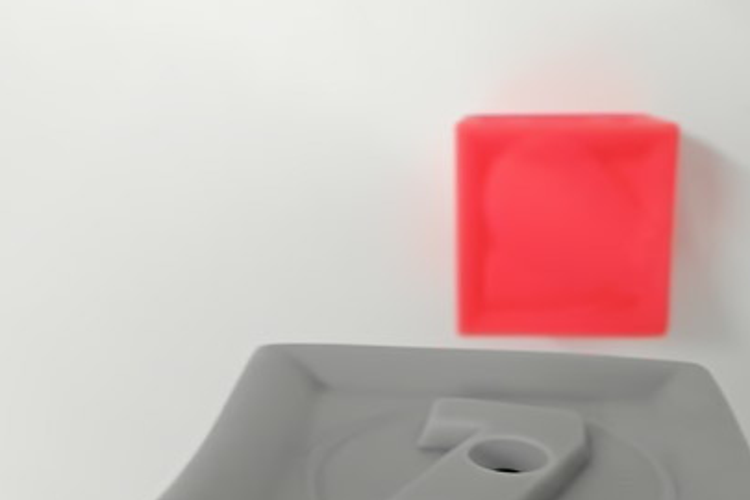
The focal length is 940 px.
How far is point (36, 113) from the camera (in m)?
0.274
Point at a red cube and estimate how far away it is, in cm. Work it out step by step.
Pixel: (565, 197)
Opposite edges: (460, 225), (671, 225)
Size in pixels = 671 - 460 = 211 px
Physical size ≈ 5.3 cm
Depth = focal length · physical size / size in pixels = 940 · 5.3 / 211 = 23.6 cm
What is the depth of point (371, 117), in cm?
27.4
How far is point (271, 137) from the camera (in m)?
0.276
